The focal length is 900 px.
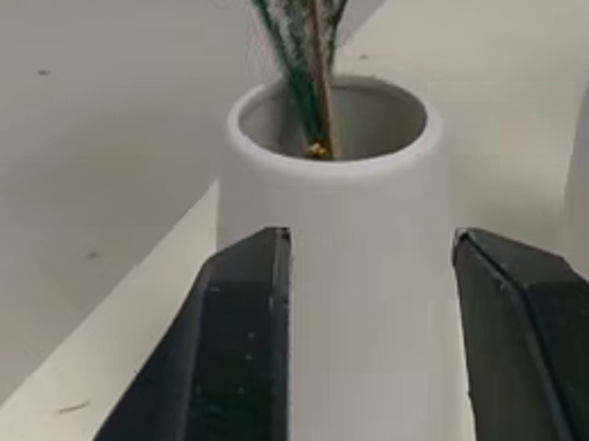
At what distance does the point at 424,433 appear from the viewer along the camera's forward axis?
243mm

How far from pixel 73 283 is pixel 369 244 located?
8.26 inches

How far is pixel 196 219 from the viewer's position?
42.2 centimetres

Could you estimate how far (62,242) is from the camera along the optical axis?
407mm

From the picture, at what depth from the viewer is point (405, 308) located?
0.721 ft

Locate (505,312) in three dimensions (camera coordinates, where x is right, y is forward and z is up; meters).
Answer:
(0.019, 0.080, -0.008)

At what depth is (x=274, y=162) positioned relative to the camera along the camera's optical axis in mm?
207

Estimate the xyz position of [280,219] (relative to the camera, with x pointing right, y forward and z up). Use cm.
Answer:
(-0.3, 21.0, 0.0)

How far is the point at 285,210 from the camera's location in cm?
20.9

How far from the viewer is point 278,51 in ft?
0.746

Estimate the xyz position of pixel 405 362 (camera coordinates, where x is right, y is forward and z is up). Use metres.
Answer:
(0.028, 0.228, -0.036)

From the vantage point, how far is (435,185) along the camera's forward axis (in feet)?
0.698

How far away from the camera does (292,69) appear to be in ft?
0.749
